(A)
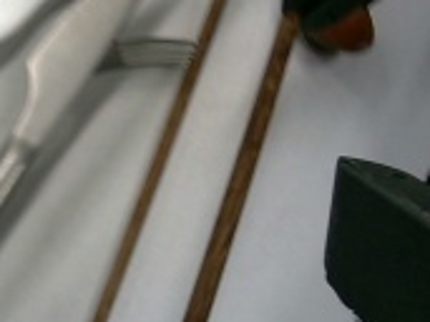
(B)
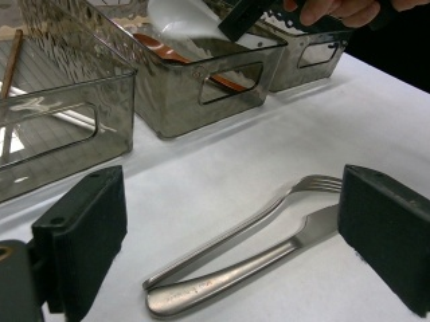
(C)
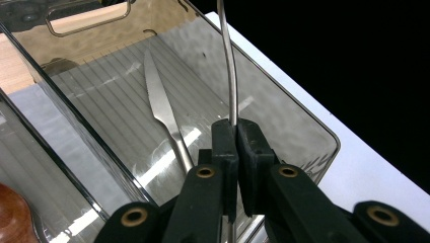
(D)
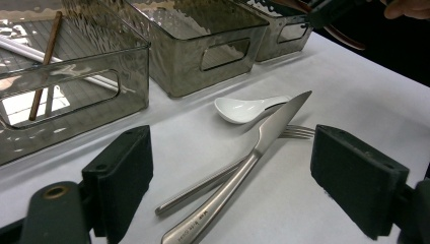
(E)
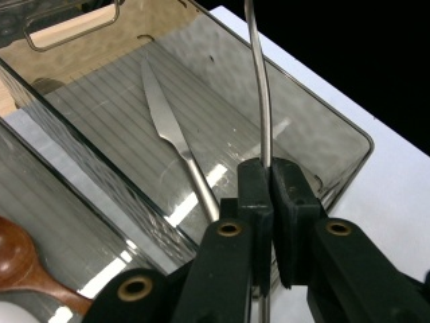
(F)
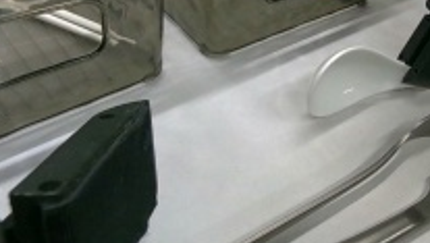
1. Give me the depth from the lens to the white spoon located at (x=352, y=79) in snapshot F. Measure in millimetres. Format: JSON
{"result_mm": 246}
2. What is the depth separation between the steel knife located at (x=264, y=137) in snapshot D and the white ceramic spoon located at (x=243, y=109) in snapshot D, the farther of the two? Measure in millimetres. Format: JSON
{"result_mm": 42}
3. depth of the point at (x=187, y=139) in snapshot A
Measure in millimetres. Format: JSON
{"result_mm": 223}
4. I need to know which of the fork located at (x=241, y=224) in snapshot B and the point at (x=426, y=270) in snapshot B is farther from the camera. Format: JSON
{"result": "fork located at (x=241, y=224) in snapshot B"}
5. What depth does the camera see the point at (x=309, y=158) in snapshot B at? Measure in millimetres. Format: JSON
{"result_mm": 298}
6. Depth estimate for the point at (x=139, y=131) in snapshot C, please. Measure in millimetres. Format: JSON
{"result_mm": 224}
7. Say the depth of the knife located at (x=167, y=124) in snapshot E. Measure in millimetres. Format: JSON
{"result_mm": 281}
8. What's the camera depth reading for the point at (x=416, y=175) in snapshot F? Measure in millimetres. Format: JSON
{"result_mm": 224}
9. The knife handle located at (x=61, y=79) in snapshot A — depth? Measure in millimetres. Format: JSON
{"result_mm": 183}
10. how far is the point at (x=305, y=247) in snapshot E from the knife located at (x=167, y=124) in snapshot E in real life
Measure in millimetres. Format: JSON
{"result_mm": 223}
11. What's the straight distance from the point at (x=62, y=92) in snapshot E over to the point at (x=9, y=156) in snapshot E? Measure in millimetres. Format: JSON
{"result_mm": 75}
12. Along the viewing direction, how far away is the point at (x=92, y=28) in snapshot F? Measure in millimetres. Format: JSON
{"result_mm": 271}
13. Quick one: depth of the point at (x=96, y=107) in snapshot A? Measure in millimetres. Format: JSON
{"result_mm": 212}
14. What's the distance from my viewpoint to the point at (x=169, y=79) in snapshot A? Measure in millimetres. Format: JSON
{"result_mm": 233}
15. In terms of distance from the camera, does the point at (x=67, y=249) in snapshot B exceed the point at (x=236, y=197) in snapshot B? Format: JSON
{"result": false}
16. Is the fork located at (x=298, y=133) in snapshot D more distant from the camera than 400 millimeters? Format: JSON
{"result": false}
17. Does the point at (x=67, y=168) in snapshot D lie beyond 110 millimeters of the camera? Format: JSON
{"result": true}
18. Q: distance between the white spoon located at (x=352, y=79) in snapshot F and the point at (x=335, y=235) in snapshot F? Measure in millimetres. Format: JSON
{"result_mm": 91}
